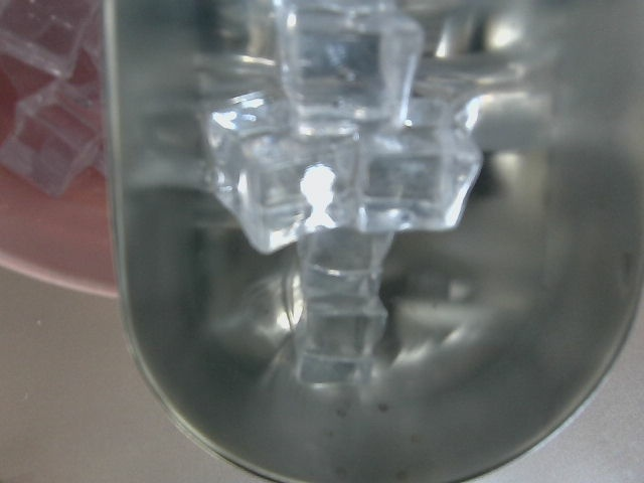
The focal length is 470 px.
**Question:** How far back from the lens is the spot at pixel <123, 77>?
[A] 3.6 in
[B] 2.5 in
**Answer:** A

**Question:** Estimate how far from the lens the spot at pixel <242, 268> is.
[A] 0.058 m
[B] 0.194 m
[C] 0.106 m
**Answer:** C

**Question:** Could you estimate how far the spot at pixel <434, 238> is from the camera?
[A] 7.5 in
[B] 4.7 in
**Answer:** B

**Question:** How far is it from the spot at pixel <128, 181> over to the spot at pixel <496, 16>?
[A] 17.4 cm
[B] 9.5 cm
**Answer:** B

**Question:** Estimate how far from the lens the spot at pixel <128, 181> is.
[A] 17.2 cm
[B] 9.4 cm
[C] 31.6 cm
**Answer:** B

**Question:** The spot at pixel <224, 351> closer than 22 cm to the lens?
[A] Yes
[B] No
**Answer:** A

